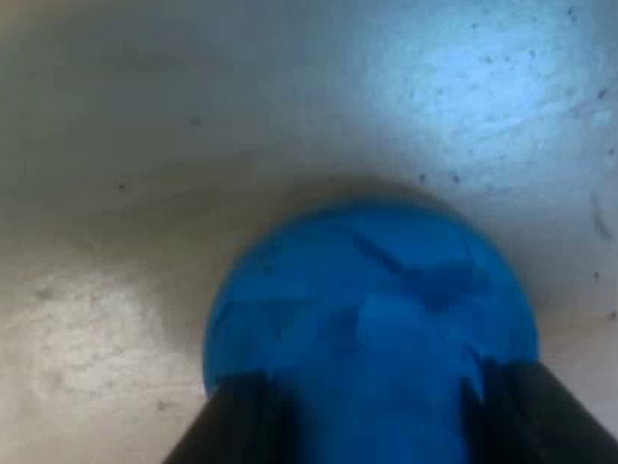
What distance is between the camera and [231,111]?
0.439ft

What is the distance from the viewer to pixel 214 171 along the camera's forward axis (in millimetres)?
136

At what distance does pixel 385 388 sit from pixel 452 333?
0.015 m

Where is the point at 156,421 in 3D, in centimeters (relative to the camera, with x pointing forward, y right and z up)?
(14.7, -2.4, -3.0)

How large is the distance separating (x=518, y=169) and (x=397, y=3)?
0.032m

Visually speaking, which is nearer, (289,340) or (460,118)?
(289,340)

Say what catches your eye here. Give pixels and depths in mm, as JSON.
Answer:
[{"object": "table", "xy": [75, 148], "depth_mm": 134}, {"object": "blue tamper", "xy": [367, 285], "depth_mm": 116}]

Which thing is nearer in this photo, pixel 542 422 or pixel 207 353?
pixel 542 422

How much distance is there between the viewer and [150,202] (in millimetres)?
137

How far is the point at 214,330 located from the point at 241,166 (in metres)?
0.025

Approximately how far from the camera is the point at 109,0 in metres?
0.128

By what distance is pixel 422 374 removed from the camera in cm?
10.4

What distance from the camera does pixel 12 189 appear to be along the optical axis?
13.5 cm

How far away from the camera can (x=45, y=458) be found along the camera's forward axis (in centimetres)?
14.7

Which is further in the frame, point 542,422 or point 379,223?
point 379,223

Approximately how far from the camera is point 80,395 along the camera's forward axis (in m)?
0.144

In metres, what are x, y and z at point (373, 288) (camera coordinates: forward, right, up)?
(0.116, 0.008, -0.007)
